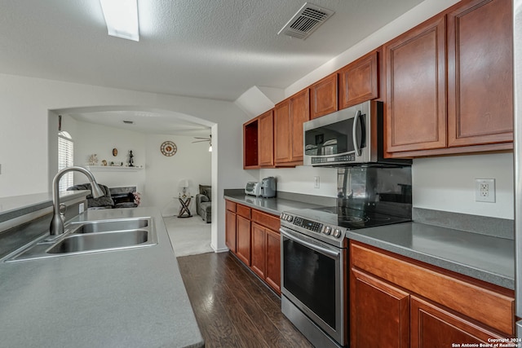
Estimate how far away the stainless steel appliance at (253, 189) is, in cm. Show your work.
Opposite edges: (244, 189), (260, 189)
Actual size ≈ 23.7 cm
Size in pixels = 260 - 244 = 16 px
Focal length ≈ 250 px
Depth = focal length × actual size / size in pixels = 250 × 23.7 / 16 = 370.3 cm
